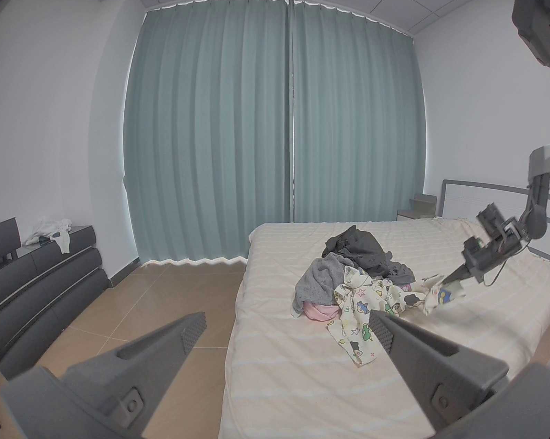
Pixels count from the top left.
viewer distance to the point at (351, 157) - 1.6 meters.
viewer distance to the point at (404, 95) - 1.5 meters.
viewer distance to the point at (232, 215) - 1.7 meters.
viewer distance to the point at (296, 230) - 1.3 meters.
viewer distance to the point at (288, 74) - 1.4 meters.
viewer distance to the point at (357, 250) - 0.6 meters.
